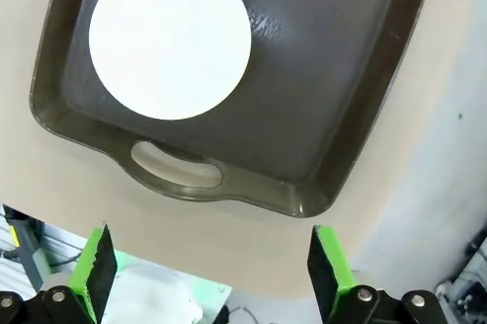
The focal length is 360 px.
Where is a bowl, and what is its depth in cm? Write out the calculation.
Position in the image: (170, 38)
Opposite edges: (89, 39), (251, 39)
Span in pixels = 251 - 89 = 162 px
Real span ~ 11.2 cm
Depth = focal length * real span / span in pixels = 360 * 11.2 / 162 = 24.9 cm
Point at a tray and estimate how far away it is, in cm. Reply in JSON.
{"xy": [351, 40], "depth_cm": 27.7}
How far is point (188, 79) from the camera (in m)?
0.243
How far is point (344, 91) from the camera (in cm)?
29.3
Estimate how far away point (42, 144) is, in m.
0.335
